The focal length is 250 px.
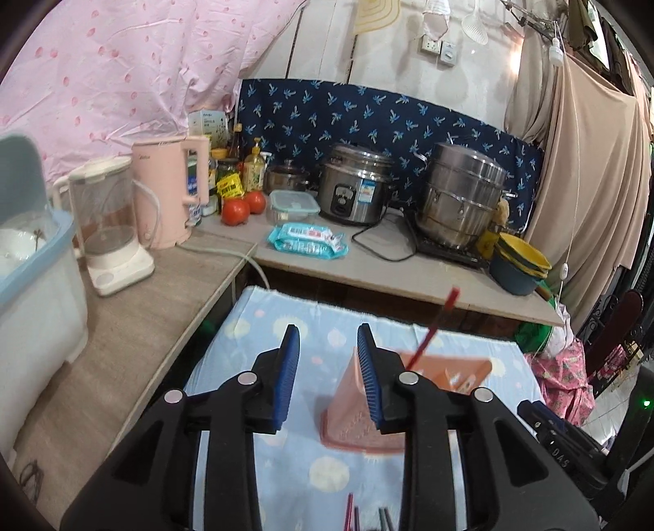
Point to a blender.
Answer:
(110, 229)

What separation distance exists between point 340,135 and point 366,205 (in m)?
0.387

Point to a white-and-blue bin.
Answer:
(37, 286)

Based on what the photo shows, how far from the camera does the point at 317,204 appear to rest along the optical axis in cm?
79.5

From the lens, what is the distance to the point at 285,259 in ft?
1.978

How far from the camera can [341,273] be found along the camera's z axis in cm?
59.3

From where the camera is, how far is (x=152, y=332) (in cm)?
30.0

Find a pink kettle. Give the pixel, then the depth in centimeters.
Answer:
(164,196), 43.5 centimeters

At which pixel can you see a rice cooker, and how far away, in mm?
[356, 184], 772 mm

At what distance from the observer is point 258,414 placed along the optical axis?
2.55 inches

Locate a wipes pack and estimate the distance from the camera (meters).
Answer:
[307,241], 0.625 meters

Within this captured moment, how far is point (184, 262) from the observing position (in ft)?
1.527

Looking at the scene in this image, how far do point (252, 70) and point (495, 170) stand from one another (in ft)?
3.703

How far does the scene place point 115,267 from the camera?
1.141ft

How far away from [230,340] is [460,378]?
348 mm

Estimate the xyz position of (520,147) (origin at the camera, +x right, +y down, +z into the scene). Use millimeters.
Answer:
(887, -542, 808)

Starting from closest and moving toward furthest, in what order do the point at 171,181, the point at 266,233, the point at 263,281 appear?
the point at 171,181
the point at 263,281
the point at 266,233

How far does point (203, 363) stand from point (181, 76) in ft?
2.769

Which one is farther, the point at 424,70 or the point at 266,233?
the point at 424,70

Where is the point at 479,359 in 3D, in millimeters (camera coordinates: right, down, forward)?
(194, 120, 262)

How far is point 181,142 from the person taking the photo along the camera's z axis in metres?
0.411

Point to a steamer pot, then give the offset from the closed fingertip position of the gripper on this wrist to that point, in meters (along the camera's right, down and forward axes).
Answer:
[462,196], offset (0.409, -0.242, 0.534)

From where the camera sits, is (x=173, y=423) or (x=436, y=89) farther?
(x=436, y=89)
